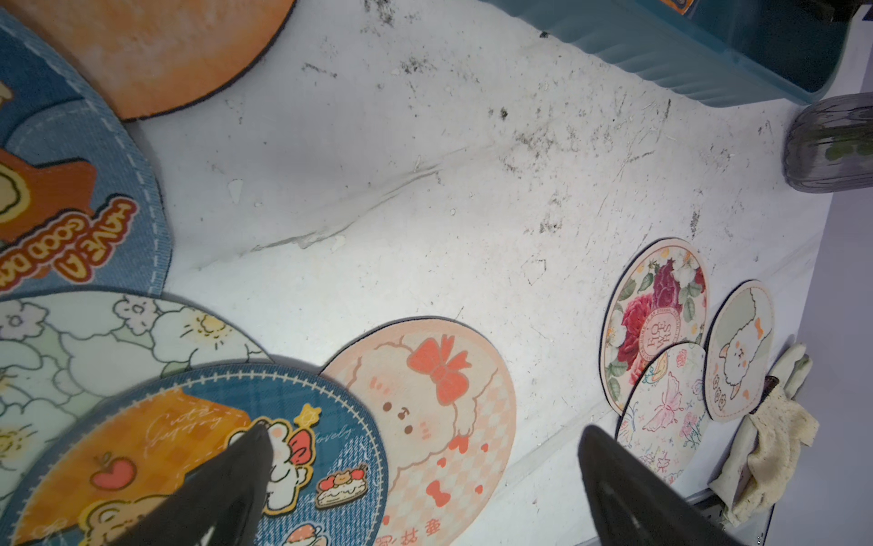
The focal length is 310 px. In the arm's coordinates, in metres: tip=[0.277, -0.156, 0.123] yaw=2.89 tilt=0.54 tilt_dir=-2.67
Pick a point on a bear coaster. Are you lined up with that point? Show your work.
Bear coaster: at (164, 425)
Going straight down, the gripper lands at: (363, 337)
Error right in the picture ≈ -0.100 m
Error up in the picture ≈ -0.028 m
Picture right, in the arm's axes = (cos(yaw), sin(yaw)) = (cos(2.89), sin(2.89)) = (-0.969, 0.249)
Picture up, in the arm's axes = (-sin(yaw), cos(yaw)) = (-0.249, -0.969)
Move = error right * picture right + error up * picture up = -0.100 * (-0.969, 0.249) + (-0.028) * (-0.249, -0.969) = (0.104, 0.002) m
Target = tip + move = (0.277, -0.156) + (0.104, 0.002) = (0.381, -0.154) m
Distance to move = sqrt(0.104^2 + 0.002^2) = 0.104 m
Lined up (within 0.02 m)? 0.104 >= 0.02, so no
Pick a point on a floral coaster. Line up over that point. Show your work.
Floral coaster: at (118, 340)
Going straight down, the gripper lands at: (363, 337)
Error right in the picture ≈ -0.112 m
Error up in the picture ≈ 0.016 m
Picture right, in the arm's axes = (cos(yaw), sin(yaw)) = (cos(2.89), sin(2.89)) = (-0.969, 0.249)
Picture up, in the arm's axes = (-sin(yaw), cos(yaw)) = (-0.249, -0.969)
Move = error right * picture right + error up * picture up = -0.112 * (-0.969, 0.249) + 0.016 * (-0.249, -0.969) = (0.105, -0.043) m
Target = tip + move = (0.277, -0.156) + (0.105, -0.043) = (0.382, -0.199) m
Distance to move = sqrt(0.105^2 + (-0.043)^2) = 0.113 m
Lined up before moving (within 0.02 m)? 0.113 >= 0.02, so no
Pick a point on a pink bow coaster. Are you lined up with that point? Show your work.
Pink bow coaster: at (425, 415)
Going straight down, the gripper lands at: (363, 337)
Error right in the picture ≈ 0.042 m
Error up in the picture ≈ -0.060 m
Picture right, in the arm's axes = (cos(yaw), sin(yaw)) = (cos(2.89), sin(2.89)) = (-0.969, 0.249)
Picture up, in the arm's axes = (-sin(yaw), cos(yaw)) = (-0.249, -0.969)
Move = error right * picture right + error up * picture up = 0.042 * (-0.969, 0.249) + (-0.060) * (-0.249, -0.969) = (-0.026, 0.069) m
Target = tip + move = (0.277, -0.156) + (-0.026, 0.069) = (0.251, -0.087) m
Distance to move = sqrt((-0.026)^2 + 0.069^2) = 0.074 m
Lined up (within 0.02 m)? 0.074 >= 0.02, so no
